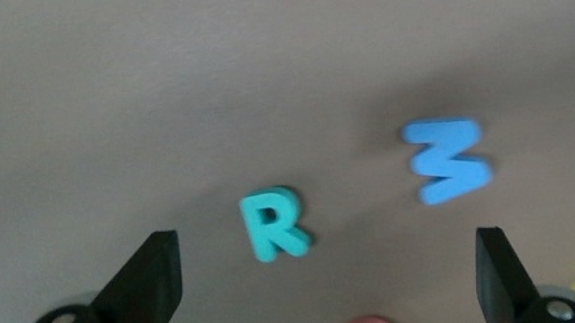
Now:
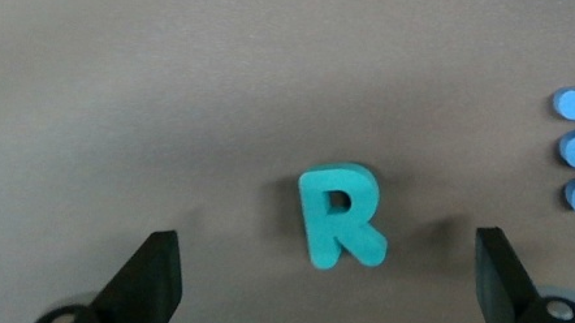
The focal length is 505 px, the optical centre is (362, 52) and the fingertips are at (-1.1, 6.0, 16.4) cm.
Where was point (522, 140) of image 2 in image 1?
[387, 159]
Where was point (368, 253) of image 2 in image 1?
[295, 248]
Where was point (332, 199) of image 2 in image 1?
[264, 214]
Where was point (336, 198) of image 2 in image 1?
[266, 213]
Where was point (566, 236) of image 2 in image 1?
[426, 220]
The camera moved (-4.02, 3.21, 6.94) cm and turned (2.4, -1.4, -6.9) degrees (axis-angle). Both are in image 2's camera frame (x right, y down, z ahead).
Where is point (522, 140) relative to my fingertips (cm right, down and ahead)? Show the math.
In image 1: (387, 159)
Lens distortion: small
With the camera's turn undone = (387, 159) rotated by (-2.4, 1.4, 6.9) degrees = (385, 184)
Shift in x = 385 - 522 = -137 px
Pixels from centre = 385 - 362 = 23 px
Depth = (focal length × move right - pixels from centre × move ahead) / shift = (505 × (-4.02) - 23 × 6.94) / (-137) = (-2030.1 - 159.62) / (-137) = -2189.72 / (-137) = 16.0 cm
Right of the camera = (x - centre x) × depth / focal length = (522 - 362) × 16.0 / 505 = 5.1 cm
Down from the camera = (y - centre y) × depth / focal length = (140 - 52) × 16.0 / 505 = 2.8 cm
From the fingertips = (right, down, depth) - fingertips = (5.1, 2.8, 16.0) - (-1.1, 6.0, 16.4) = (6.2, -3.2, -0.4) cm
If I closed now, would that point be between the fingertips? no
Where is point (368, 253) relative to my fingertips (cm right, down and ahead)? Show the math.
In image 1: (295, 248)
Lens distortion: small
With the camera's turn undone = (295, 248) rotated by (-2.4, 1.4, 6.9) degrees = (282, 263)
Shift in x = 282 - 368 = -86 px
Pixels from centre = 282 - 362 = -80 px
Depth = (focal length × move right - pixels from centre × move ahead) / shift = (505 × (-4.02) - (-80) × 6.94) / (-86) = (-2030.1 - (-555.2)) / (-86) = -1474.9 / (-86) = 17.2 cm
Right of the camera = (x - centre x) × depth / focal length = (368 - 362) × 17.2 / 505 = 0.2 cm
Down from the camera = (y - centre y) × depth / focal length = (253 - 52) × 17.2 / 505 = 6.8 cm
From the fingertips = (right, down, depth) - fingertips = (0.2, 6.8, 17.2) - (-1.1, 6.0, 16.4) = (1.3, 0.8, 0.8) cm
If I closed now, would that point be between the fingertips? maybe
